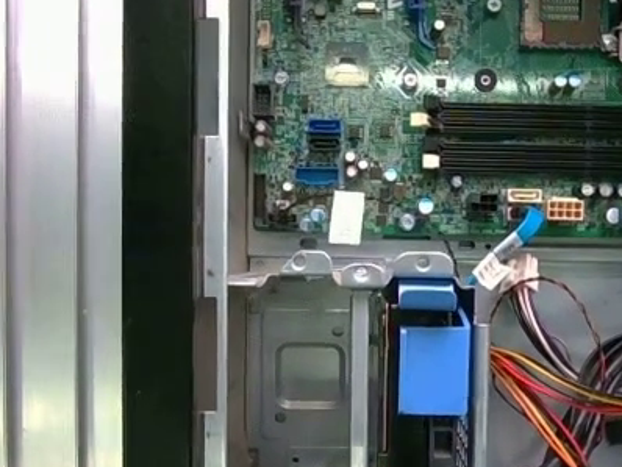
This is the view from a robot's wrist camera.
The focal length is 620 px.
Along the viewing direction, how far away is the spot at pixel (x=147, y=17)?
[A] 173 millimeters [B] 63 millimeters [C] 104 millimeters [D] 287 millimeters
A
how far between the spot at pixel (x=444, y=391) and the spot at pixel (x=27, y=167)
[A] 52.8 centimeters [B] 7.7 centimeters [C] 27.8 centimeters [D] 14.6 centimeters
C
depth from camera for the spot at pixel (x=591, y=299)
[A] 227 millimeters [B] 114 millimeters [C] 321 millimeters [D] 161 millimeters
C
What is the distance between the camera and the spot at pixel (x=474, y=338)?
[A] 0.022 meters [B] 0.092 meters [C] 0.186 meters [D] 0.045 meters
C
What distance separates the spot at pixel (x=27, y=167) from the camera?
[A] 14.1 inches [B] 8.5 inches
A
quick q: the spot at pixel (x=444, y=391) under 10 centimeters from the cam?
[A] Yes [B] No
B
